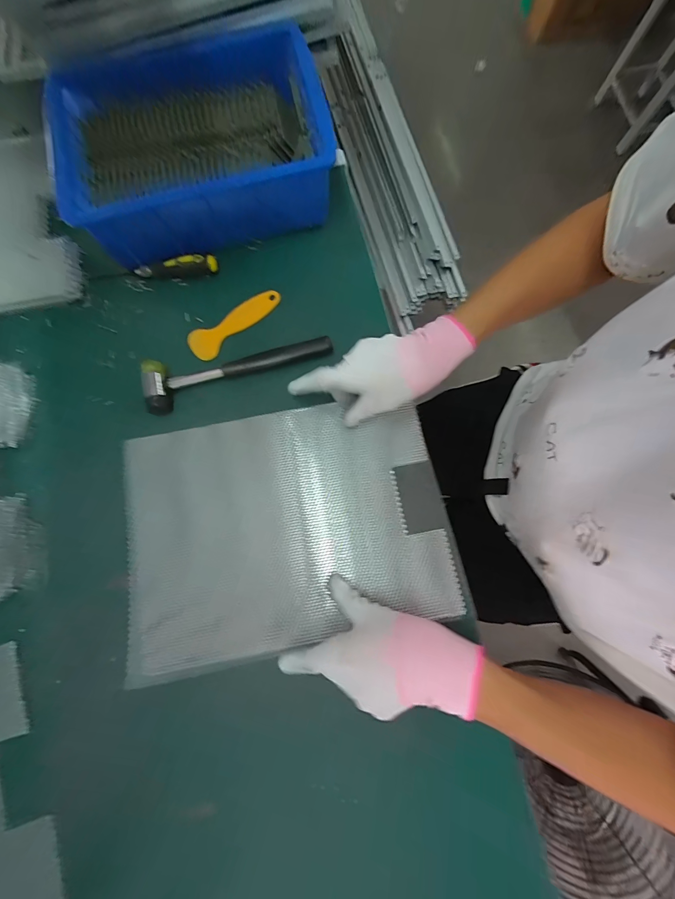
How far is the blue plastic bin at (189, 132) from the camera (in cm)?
39.9
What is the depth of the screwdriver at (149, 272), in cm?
40.3
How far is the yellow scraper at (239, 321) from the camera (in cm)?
40.5
